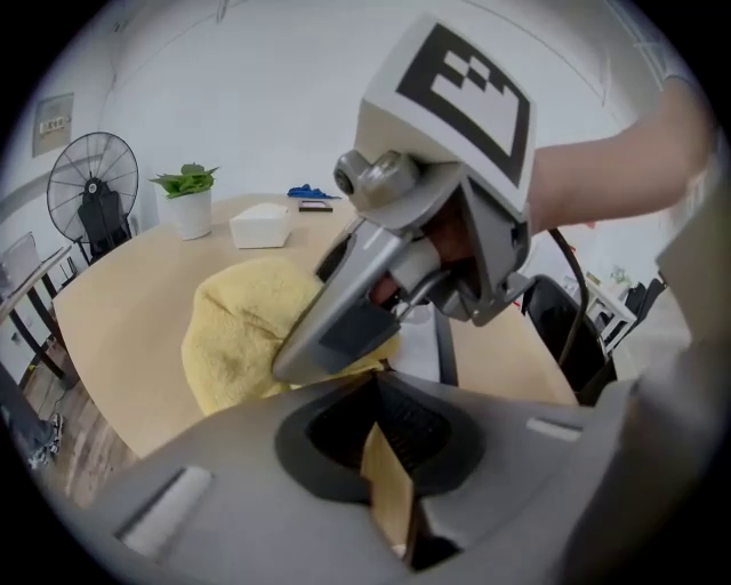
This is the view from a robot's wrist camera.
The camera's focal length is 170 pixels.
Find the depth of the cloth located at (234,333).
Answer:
About 8.6 centimetres.
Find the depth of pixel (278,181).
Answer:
About 77.5 centimetres.
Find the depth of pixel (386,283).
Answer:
About 8.3 centimetres.
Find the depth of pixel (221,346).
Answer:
About 8.2 centimetres.
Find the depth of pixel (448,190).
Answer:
About 5.2 centimetres.
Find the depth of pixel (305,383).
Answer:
About 9.9 centimetres.
